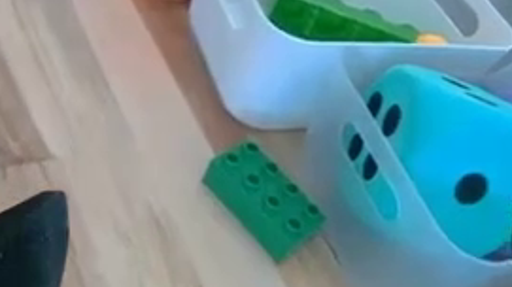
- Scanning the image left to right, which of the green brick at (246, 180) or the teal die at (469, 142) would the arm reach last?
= the teal die
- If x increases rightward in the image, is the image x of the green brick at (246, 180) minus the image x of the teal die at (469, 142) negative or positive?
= negative
